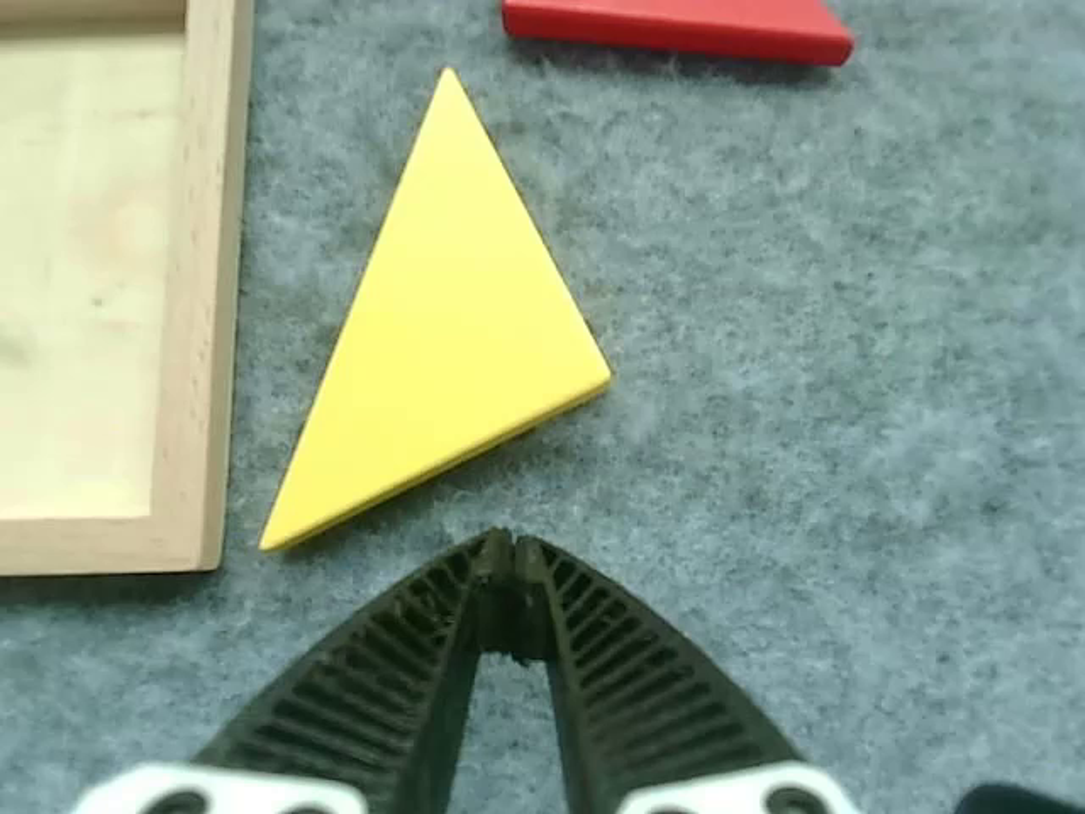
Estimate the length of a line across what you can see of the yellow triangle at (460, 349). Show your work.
Real size ≈ 4.6 cm
Edge pixels: (352, 307), (586, 398)
Size in pixels = √((586 - 352)² + (398 - 307)²) = 251 px
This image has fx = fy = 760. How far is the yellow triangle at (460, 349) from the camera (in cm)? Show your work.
Distance = focal length × real size / size in pixels = 760 × 4.6 / 251 = 13.9 cm
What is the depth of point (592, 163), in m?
0.152
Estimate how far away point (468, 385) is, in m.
0.136
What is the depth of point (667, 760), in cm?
8.0
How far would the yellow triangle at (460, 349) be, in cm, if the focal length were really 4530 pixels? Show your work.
Distance = focal length × real size / size in pixels = 4530 × 4.6 / 251 = 83.0 cm
